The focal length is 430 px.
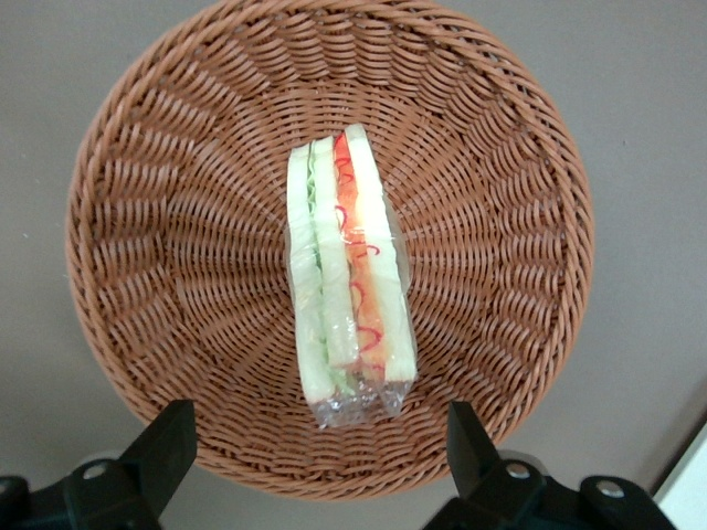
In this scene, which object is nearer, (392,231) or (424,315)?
(392,231)

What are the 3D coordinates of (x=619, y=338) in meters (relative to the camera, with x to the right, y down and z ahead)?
(0.187, 0.048, 0.303)

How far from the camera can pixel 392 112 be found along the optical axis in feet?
0.853

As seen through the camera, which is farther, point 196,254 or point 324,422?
point 196,254

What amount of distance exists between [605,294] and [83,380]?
14.92 inches

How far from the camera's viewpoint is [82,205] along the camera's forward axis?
23.1 centimetres

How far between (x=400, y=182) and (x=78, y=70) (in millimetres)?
216

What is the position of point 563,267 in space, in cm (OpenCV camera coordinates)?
(11.5, -0.2, 23.7)

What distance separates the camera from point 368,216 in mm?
204

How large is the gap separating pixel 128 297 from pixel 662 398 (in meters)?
0.374

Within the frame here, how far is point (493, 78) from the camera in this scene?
8.45 inches

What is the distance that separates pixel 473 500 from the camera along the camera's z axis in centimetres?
8.9

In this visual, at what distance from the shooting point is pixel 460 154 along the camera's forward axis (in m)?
0.265

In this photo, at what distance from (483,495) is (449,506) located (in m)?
0.014

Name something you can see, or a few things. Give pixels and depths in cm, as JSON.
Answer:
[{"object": "sandwich", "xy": [345, 276], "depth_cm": 19.0}, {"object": "basket", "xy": [166, 221], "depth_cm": 27.6}]

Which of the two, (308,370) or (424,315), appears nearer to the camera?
(308,370)

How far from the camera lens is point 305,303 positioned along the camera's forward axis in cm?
18.9

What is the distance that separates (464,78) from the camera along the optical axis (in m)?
0.229
